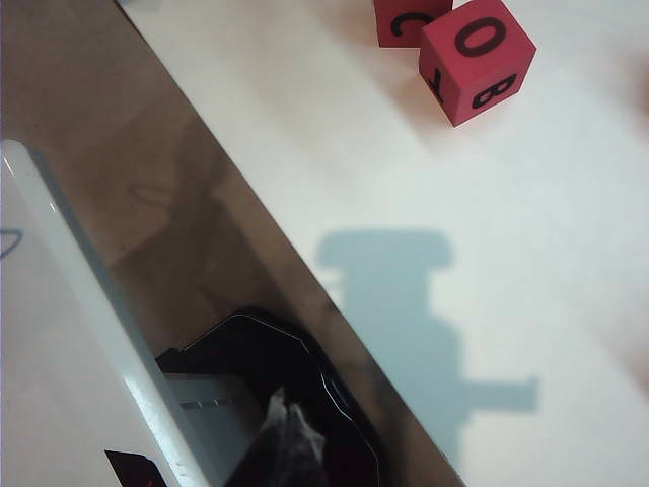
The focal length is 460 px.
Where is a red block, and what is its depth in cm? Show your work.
Pixel: (477, 53)
Endpoints: (428, 84), (523, 29)
Apparent size = sqrt((523 - 428)^2 + (84 - 29)^2) = 110 px
Actual size ≈ 6.8 cm
Depth = focal length * actual size / apparent size = 460 * 6.8 / 110 = 28.4 cm
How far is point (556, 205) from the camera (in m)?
0.304
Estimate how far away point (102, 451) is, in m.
0.321
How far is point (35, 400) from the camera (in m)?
0.338
